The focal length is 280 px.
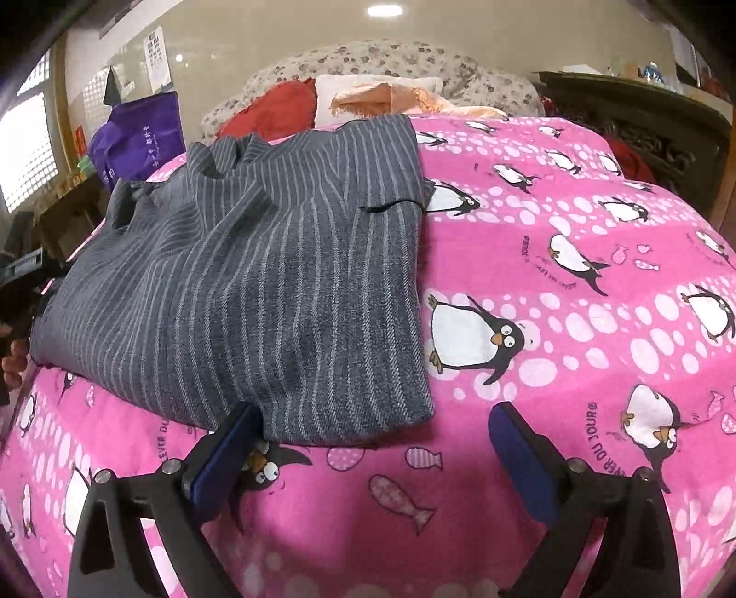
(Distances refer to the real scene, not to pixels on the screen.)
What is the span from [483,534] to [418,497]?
0.086 feet

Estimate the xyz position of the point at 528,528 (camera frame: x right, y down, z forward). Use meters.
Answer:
(0.052, 0.068, 0.065)

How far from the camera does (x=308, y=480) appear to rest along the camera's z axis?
88 millimetres

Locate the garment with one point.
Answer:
[258,285]

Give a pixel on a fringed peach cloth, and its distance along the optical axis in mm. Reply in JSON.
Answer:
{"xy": [405, 99], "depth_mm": 547}

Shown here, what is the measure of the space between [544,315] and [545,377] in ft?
0.136

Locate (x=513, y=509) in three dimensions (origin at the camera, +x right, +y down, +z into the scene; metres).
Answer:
(0.048, 0.062, 0.072)

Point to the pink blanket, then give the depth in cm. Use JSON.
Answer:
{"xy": [575, 285], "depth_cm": 14.4}

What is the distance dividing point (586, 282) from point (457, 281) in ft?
0.300

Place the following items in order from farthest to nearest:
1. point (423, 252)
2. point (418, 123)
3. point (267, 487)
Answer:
point (418, 123) > point (423, 252) > point (267, 487)

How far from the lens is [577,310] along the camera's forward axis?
0.131 m

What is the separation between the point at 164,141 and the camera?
51.9 centimetres

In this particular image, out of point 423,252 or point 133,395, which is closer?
point 133,395

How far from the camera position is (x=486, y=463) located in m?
0.087

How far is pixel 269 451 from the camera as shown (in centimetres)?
9.7

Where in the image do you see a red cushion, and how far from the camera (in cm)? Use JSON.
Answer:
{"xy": [281, 111], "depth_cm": 68.9}

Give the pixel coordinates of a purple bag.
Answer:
(138,138)

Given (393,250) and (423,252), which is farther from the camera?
(423,252)

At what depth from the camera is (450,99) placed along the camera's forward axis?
68.6 centimetres

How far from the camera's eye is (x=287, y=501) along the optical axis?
0.082 metres

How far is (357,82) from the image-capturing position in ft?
2.028
